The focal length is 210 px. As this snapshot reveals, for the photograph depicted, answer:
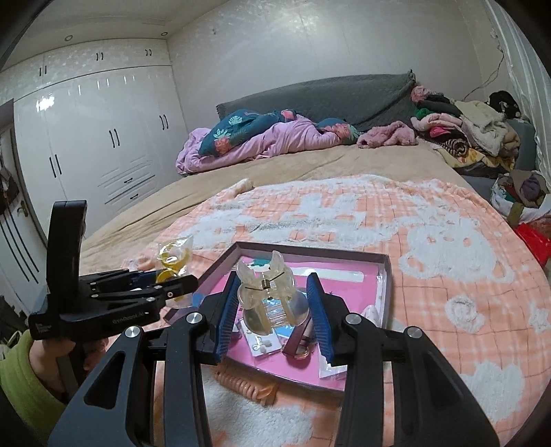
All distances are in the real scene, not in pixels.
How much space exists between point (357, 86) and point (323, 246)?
1880 millimetres

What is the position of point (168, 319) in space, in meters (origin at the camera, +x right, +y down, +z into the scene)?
(-0.167, 0.148, 0.281)

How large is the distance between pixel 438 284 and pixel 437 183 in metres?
0.479

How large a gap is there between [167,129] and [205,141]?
1426mm

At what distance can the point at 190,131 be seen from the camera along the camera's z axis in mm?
2707

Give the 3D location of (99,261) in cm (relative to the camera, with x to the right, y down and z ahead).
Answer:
(-68.3, 13.8, 60.9)

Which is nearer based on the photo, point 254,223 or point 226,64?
point 254,223

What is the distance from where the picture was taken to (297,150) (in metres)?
1.459

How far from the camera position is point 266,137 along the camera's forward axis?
1.483 meters

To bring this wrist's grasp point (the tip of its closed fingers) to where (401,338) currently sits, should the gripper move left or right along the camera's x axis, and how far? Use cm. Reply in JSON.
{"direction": "right", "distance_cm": 4.9}

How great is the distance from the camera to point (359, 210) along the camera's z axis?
1.756 ft

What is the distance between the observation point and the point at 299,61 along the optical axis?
1719 millimetres

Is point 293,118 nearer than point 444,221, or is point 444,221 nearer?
point 444,221

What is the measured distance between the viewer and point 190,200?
974mm

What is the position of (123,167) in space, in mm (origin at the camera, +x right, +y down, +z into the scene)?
(-1714, -667, 1901)

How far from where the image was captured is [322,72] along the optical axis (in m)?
1.704

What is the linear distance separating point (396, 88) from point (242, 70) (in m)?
1.720

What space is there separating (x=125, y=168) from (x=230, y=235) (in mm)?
2210

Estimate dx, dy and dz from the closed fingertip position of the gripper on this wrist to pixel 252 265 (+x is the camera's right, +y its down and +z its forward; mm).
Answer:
(-45, 44, 292)

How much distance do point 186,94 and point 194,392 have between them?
3.280 meters

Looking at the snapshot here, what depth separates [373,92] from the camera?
4.931 feet

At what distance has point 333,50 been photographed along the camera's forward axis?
1523 mm

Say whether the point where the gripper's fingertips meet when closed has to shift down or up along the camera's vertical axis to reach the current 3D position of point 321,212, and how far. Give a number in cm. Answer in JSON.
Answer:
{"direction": "up", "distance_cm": 7.3}

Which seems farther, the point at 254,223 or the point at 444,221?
the point at 254,223

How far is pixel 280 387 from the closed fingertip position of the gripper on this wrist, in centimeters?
17.5

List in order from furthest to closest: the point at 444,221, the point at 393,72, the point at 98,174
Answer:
1. the point at 98,174
2. the point at 393,72
3. the point at 444,221

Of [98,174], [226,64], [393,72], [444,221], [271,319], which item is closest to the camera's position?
[271,319]
